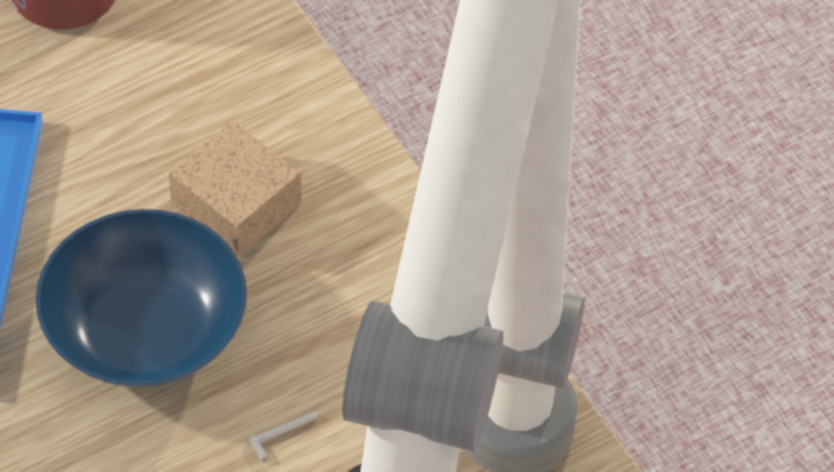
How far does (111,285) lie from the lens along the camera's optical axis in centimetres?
211.3

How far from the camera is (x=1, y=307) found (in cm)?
209.3

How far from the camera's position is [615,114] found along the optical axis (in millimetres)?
2981

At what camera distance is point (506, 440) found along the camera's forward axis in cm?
201.4

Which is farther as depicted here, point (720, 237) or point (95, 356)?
point (720, 237)

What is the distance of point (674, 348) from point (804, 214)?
0.200 m

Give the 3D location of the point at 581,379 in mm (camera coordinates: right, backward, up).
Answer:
(150, -2810, -131)

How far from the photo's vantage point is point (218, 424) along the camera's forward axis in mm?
2058

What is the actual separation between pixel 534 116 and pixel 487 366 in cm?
24.3

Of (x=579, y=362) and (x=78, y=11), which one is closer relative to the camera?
(x=78, y=11)

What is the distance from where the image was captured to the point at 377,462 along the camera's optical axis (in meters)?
1.498

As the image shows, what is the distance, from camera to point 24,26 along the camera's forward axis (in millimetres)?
2245

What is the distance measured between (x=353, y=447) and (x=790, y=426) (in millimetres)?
829

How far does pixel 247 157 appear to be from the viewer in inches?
84.06

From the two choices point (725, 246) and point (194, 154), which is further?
point (725, 246)

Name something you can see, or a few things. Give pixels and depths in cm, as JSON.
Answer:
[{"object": "box", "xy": [236, 187], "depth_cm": 212.1}, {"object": "bowl", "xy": [141, 297], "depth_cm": 210.9}]

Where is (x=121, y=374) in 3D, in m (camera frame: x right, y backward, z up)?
(-0.198, -2.067, -0.093)

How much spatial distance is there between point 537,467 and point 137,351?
28.4cm
